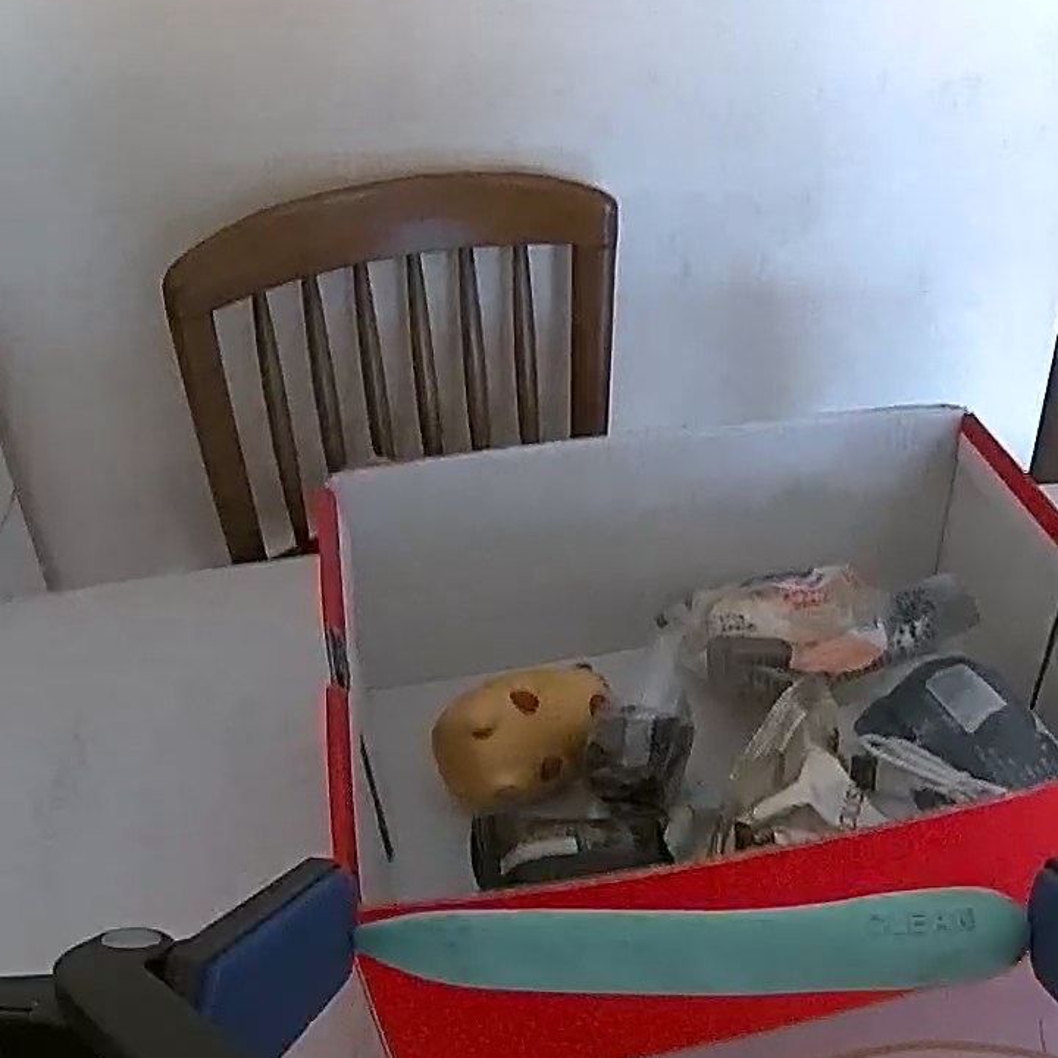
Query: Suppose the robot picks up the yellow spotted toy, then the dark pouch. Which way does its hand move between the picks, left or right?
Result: right
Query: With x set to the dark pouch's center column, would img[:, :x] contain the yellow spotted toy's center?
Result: yes
